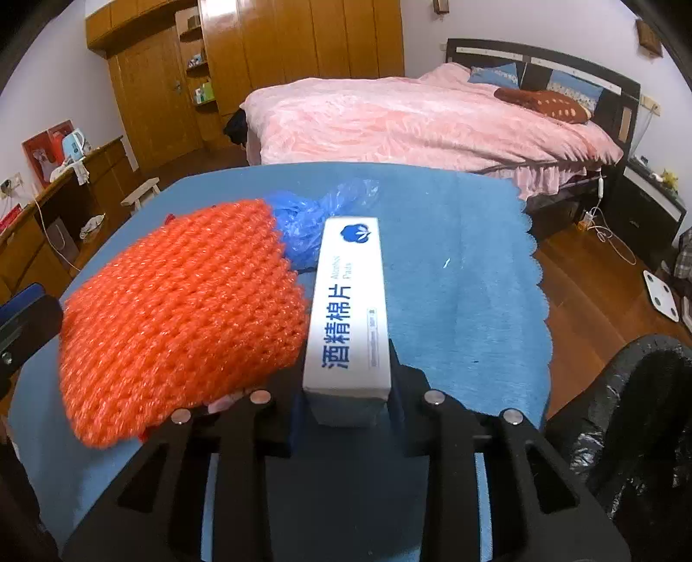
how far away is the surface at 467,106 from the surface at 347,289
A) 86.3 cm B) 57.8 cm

A) 86.3 cm

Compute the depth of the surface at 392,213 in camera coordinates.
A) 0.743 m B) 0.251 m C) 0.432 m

B) 0.251 m

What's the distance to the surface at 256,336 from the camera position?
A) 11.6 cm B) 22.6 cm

A) 11.6 cm

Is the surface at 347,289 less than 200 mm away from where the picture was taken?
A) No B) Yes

B) Yes

